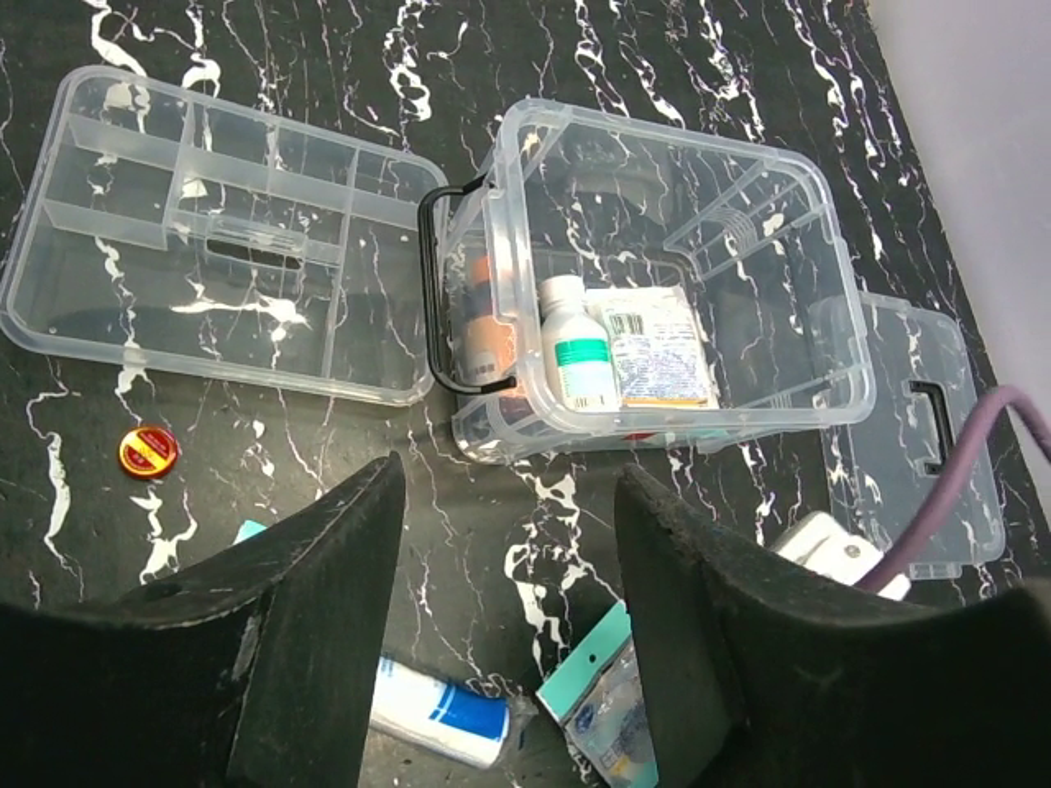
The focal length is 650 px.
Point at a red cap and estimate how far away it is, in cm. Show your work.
Pixel: (148, 448)
Endpoints: (149, 426), (149, 480)
Size in the image = 480 − 426 = 54 px
Actual size ≈ 2.6 cm
Distance = focal length × actual size ÷ size in the image = 650 × 2.6 ÷ 54 = 31.3 cm
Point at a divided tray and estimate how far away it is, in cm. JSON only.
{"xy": [100, 312], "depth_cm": 32.2}
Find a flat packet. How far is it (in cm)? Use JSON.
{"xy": [652, 345], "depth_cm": 41.9}
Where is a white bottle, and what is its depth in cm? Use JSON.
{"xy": [575, 345], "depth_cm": 37.9}
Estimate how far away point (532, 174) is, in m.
0.357
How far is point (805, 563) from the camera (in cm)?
24.9
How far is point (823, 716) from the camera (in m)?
0.055
